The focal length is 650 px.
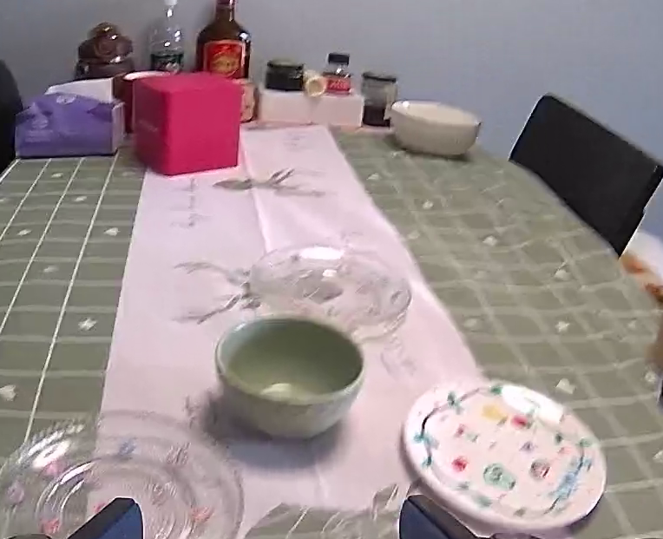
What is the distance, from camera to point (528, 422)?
1.487 feet

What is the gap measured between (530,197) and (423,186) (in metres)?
0.168

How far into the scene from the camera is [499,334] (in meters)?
0.572

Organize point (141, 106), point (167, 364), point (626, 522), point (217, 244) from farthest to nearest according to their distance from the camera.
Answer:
point (141, 106)
point (217, 244)
point (167, 364)
point (626, 522)

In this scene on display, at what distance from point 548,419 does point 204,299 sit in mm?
304

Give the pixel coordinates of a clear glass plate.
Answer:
[169,487]

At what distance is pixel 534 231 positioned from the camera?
0.805 meters

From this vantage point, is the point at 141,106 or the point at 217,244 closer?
the point at 217,244

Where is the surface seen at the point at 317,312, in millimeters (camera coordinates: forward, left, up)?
(563, 12, -37)

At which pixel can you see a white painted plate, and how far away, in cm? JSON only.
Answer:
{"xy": [504, 454], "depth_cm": 42.0}

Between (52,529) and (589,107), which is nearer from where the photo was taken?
(52,529)

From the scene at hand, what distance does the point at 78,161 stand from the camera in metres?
0.865

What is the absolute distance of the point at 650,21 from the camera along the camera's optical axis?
1229 mm

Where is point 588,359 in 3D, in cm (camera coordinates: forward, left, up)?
(55.3, -23.4, -7.5)

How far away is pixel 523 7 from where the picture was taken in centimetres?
118.4

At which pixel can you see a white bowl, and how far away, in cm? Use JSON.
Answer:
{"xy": [434, 126], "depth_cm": 98.6}

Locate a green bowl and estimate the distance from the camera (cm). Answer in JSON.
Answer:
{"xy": [290, 372], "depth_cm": 45.0}

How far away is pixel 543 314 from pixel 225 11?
0.767 metres

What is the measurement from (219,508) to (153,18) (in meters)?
0.976

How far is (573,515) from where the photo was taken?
36.7cm

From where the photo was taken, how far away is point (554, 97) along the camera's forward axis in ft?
3.492
